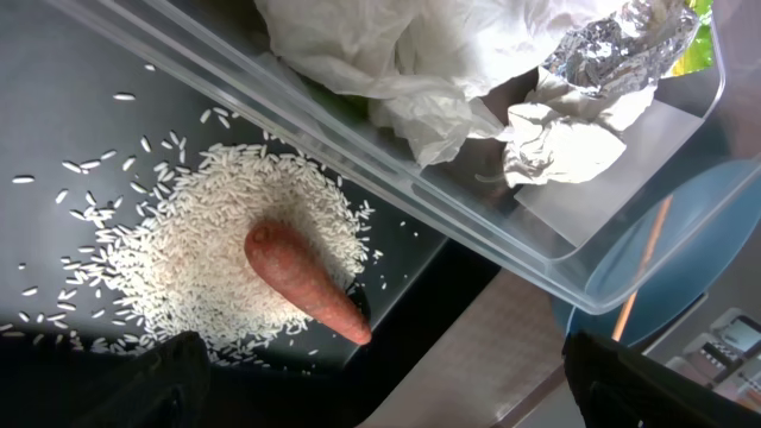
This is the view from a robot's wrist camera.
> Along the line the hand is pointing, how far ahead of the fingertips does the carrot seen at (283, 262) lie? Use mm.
About 82 millimetres, forward only.
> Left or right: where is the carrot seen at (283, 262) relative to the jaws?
From what I can see, left.
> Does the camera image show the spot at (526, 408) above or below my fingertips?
In the camera image, the spot at (526, 408) is below the fingertips.
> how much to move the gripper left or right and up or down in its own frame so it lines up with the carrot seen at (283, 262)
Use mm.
The gripper should go 46 millimetres to the left and 28 millimetres down.
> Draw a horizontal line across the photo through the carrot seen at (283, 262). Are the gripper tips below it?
Yes.
